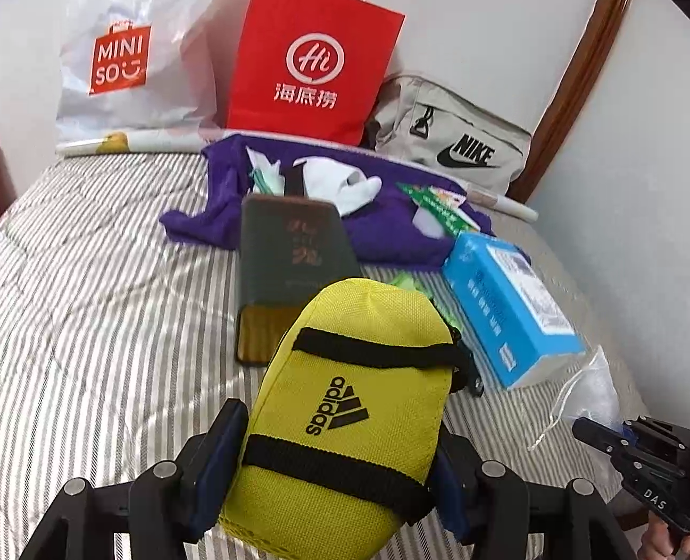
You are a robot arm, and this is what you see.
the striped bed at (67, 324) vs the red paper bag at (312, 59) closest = The striped bed
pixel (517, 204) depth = 610 millimeters
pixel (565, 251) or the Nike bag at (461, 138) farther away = Pixel (565, 251)
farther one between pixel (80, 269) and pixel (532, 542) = Pixel (80, 269)
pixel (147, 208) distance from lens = 294 millimeters
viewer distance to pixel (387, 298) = 126 millimeters
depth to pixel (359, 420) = 89 millimeters
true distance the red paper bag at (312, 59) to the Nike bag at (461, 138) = 288 millimeters
